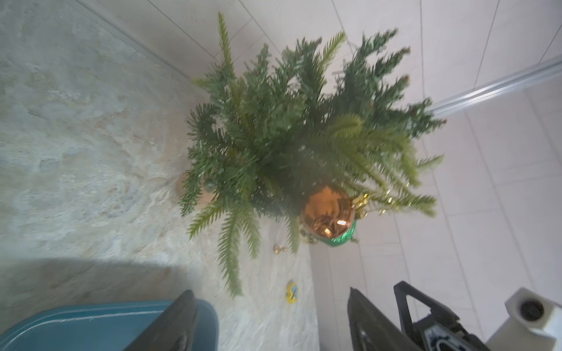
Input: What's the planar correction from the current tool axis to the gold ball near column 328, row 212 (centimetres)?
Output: Right: 5.5 centimetres, then down: 2.4 centimetres.
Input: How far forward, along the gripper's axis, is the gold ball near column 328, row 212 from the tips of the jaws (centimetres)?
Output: 9.9 centimetres.
